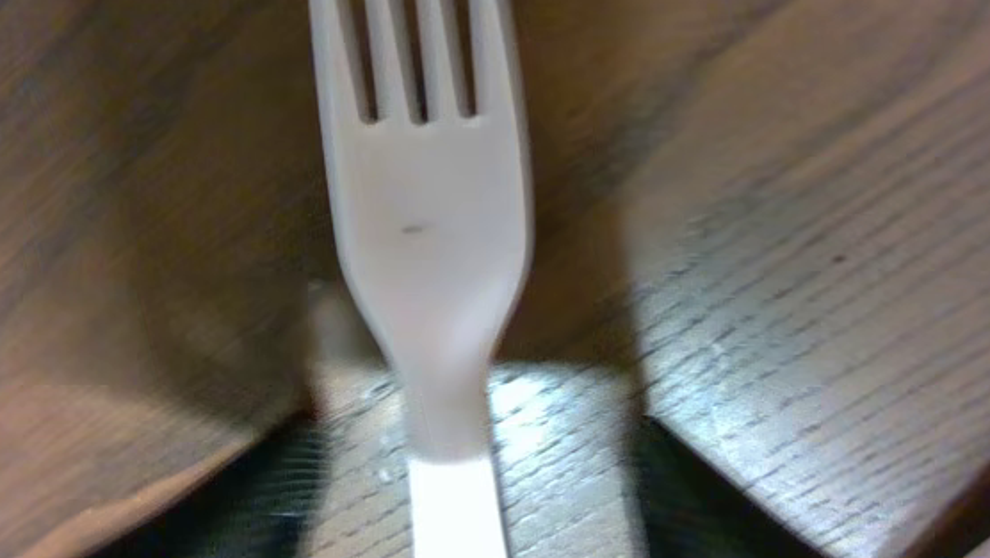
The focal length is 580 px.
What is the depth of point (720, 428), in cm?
9.6
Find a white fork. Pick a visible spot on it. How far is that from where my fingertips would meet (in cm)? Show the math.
Where the fingertips would meet: pixel (472, 459), depth: about 9.5 cm
White fork: pixel (417, 196), depth: about 7.9 cm
Ahead = object depth - fingertip depth = 7.9 - 9.5 = -1.6 cm
Right of the fingertips: about -0.7 cm
Down from the fingertips: about -4.2 cm
Distance = sqrt(ahead^2 + right^2 + down^2) = sqrt((-1.6)^2 + (-0.7)^2 + (-4.2)^2) = 4.5 cm
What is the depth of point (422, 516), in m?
0.099
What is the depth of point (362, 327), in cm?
8.9
